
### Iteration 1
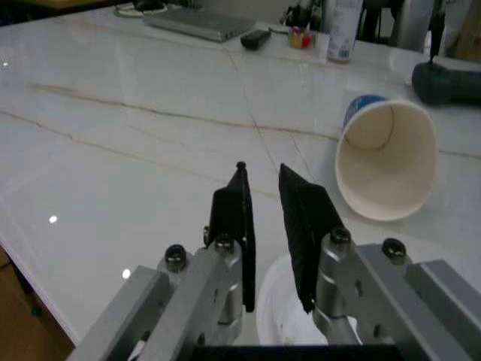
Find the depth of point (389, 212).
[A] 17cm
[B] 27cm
[B]

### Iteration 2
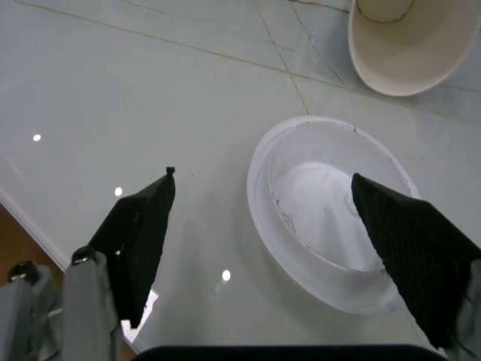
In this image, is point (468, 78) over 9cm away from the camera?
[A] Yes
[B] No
[A]
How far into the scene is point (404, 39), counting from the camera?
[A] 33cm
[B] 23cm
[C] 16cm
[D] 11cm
[B]
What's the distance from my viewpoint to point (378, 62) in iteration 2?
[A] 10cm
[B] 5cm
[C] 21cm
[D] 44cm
[C]
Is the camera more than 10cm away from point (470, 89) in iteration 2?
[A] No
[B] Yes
[B]
